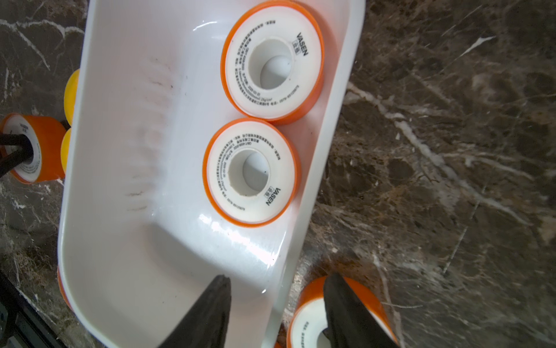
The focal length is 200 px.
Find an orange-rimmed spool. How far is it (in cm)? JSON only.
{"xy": [276, 29], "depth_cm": 12.7}
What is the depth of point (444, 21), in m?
0.125
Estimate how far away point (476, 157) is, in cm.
12.3
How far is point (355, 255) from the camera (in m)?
0.145
